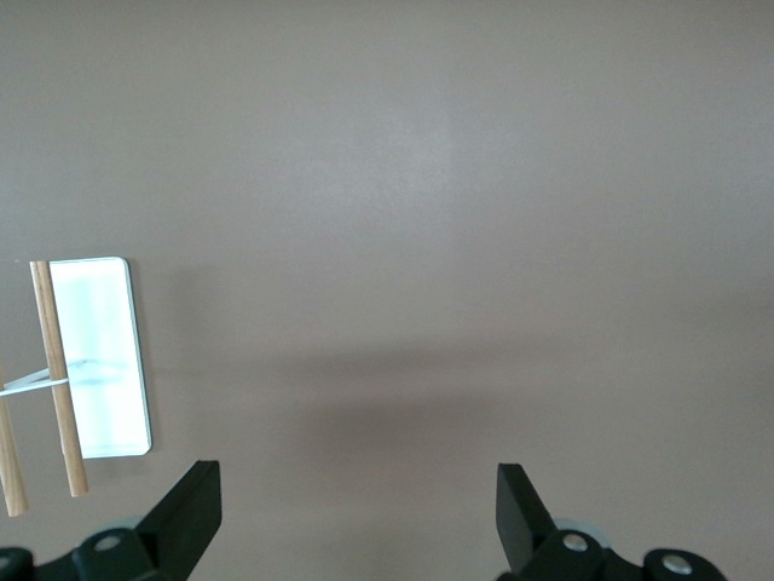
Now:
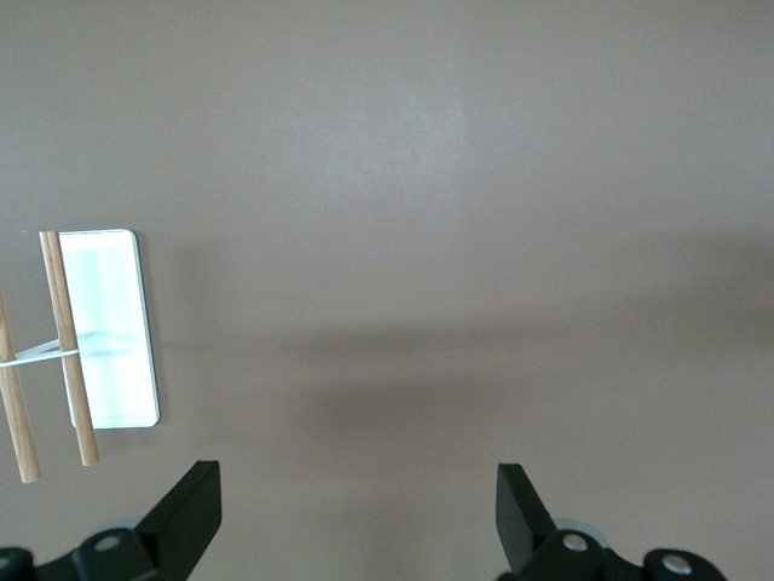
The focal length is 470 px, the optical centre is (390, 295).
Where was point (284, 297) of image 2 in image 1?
[276, 321]
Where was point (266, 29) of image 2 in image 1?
[255, 60]
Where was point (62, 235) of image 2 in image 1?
[53, 264]
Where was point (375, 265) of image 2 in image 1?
[366, 287]
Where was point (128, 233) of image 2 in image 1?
[120, 260]
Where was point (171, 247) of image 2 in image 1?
[162, 274]
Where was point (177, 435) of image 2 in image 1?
[169, 463]
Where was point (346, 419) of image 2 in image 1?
[340, 443]
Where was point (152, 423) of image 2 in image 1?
[144, 450]
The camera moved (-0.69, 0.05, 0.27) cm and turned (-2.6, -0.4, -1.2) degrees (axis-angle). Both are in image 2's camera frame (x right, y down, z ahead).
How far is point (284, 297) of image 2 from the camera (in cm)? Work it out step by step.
Same point in image 1: (276, 321)
Lens distortion: small
Without the rotation = (276, 321) rotated by (2.6, 0.4, 1.2) degrees = (279, 297)
Parallax in x = 279 - 284 = -5 px, too small to triangulate
Depth by eye ≈ 55.0 cm
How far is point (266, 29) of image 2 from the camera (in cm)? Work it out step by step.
Same point in image 1: (255, 60)
Lens distortion: small
Without the rotation = (255, 60) rotated by (2.6, 0.4, 1.2) degrees = (261, 30)
Parallax in x = 261 - 266 = -5 px, too small to triangulate
Depth by eye ≈ 50.4 cm
